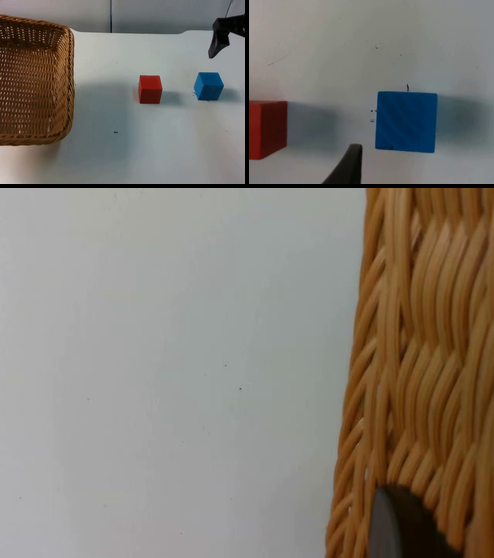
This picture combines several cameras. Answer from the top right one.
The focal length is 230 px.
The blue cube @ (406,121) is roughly 0.048 m across.
